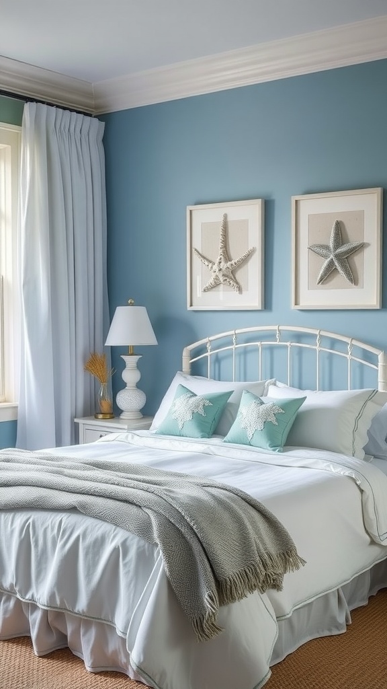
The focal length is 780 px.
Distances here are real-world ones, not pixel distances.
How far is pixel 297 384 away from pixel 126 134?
212 cm

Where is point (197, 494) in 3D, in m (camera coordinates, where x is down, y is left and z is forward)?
(0.55, -0.01, 2.88)

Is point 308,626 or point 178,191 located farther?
point 178,191

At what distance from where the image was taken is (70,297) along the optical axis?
512 centimetres

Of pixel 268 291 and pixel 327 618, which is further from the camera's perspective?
pixel 268 291

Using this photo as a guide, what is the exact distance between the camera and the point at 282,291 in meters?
4.62

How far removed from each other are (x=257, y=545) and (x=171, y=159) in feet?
10.1

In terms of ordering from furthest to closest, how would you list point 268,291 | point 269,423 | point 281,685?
point 268,291, point 269,423, point 281,685

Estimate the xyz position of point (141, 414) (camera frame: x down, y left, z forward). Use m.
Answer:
(0.47, 0.35, 5.21)

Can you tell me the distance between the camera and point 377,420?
13.0 ft

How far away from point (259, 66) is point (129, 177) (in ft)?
4.01

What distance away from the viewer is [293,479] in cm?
329

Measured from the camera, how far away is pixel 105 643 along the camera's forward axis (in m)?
2.79

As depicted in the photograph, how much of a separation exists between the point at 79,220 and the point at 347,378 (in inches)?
82.4

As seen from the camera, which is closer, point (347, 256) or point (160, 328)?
point (347, 256)

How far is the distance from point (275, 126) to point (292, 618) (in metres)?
2.83

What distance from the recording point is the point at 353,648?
10.0 feet

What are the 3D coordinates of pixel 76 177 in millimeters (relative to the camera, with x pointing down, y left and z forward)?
(-1104, 774, 5176)

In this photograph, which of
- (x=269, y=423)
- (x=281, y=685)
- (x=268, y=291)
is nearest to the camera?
(x=281, y=685)

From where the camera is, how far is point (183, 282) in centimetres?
509

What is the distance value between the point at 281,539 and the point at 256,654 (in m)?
0.41

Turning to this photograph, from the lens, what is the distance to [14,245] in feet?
16.6

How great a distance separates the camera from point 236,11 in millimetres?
3975
